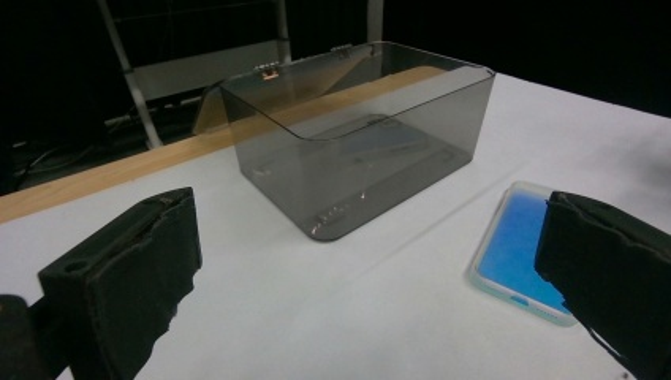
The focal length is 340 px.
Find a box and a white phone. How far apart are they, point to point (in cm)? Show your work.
Box: pixel (355, 119), depth ≈ 47.4 cm
White phone: pixel (504, 274), depth ≈ 25.8 cm
Gap across the image ≈ 19.0 cm
Depth gap = 47.4 − 25.8 = 21.6 cm
Straight-line distance = √(gap across the image² + depth gap²) = √(19.0² + 21.6²) = 28.8 cm
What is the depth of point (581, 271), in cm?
7.4
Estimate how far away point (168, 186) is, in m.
0.361
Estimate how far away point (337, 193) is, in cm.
26.6
